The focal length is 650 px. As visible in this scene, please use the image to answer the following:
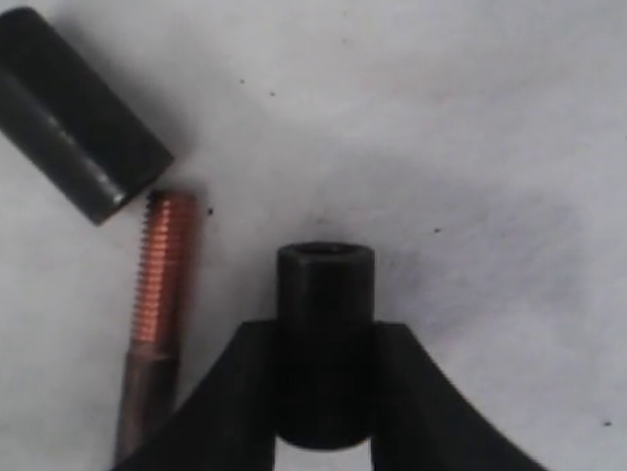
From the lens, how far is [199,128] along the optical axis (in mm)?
127

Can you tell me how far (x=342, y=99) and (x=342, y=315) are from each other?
42 millimetres

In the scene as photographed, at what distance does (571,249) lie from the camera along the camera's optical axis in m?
0.130

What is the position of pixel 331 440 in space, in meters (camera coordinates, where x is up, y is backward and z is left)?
(-0.034, -0.110, -0.003)

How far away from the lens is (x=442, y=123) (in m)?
0.126

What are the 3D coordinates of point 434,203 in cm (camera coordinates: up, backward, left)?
(0.6, -12.7, -2.4)

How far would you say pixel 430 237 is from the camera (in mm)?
128

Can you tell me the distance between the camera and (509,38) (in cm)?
12.6

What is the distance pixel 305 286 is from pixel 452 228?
0.117ft

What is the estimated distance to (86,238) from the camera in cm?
13.3

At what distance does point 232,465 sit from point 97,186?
5.4cm

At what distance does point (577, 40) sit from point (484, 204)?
1.47 inches

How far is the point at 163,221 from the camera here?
124 mm

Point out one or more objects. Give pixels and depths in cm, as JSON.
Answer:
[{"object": "short black cylindrical sleeve", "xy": [325, 292], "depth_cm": 10.9}, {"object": "loose copper-coloured threaded bolt", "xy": [157, 292], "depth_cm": 12.5}]

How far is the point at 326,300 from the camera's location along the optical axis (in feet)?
0.359
